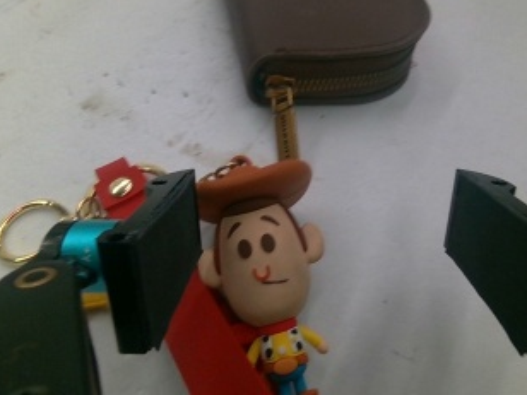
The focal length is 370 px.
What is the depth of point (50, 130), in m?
0.15
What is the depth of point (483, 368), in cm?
10.8
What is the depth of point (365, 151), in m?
0.15
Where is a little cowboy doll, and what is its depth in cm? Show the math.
Pixel: (257, 262)
Edges: (256, 167), (266, 374)
Span in the image = √((266 - 256)² + (374 - 167)²) = 207 px
Real span ≈ 5.4 cm
Distance from the camera = focal length · real span / span in the image = 370 · 5.4 / 207 = 9.7 cm
